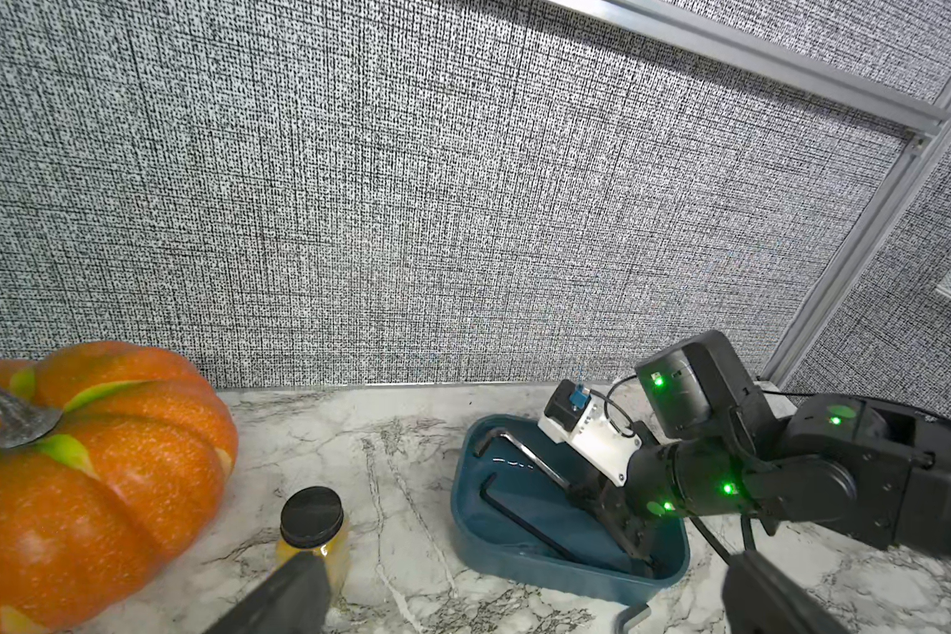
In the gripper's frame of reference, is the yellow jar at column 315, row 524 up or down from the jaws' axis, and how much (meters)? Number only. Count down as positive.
0.170
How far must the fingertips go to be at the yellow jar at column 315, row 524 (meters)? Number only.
0.274
